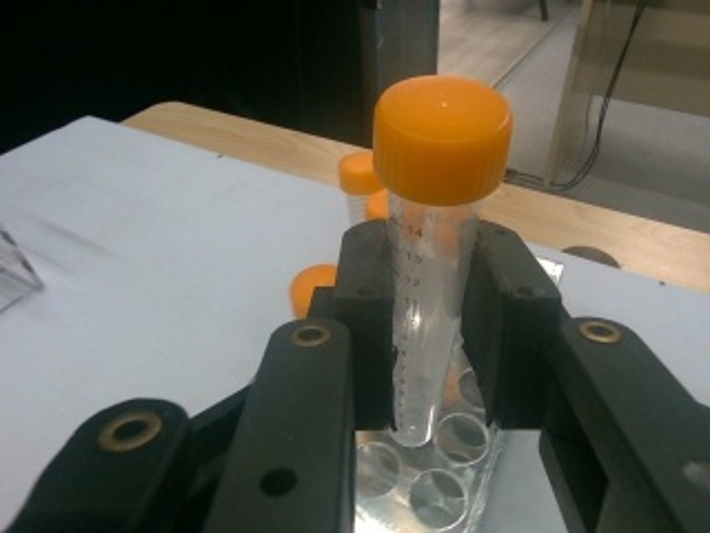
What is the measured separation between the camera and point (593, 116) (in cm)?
151.7

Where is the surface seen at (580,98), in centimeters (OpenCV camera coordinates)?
(67.6, -50.3, 139.4)

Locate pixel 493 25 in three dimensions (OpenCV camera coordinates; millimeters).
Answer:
(863, -1496, 2924)

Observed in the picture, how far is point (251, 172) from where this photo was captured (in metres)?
0.46

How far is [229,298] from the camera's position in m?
0.34

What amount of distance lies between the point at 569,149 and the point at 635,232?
1.32 m

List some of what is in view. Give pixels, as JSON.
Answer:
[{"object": "tube", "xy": [433, 289]}]

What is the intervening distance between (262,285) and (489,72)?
2.38 metres

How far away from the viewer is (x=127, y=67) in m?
1.30

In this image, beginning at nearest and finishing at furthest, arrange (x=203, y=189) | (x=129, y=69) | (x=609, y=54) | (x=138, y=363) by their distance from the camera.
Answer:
(x=138, y=363) → (x=203, y=189) → (x=609, y=54) → (x=129, y=69)

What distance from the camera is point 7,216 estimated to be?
0.43m

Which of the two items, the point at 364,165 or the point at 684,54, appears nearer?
the point at 364,165

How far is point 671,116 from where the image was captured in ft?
6.33

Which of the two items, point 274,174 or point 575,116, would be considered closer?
point 274,174

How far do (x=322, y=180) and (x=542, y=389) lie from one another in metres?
0.42

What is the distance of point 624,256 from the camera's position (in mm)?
367

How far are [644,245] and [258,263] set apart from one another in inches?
12.08

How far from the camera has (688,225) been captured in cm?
139.9
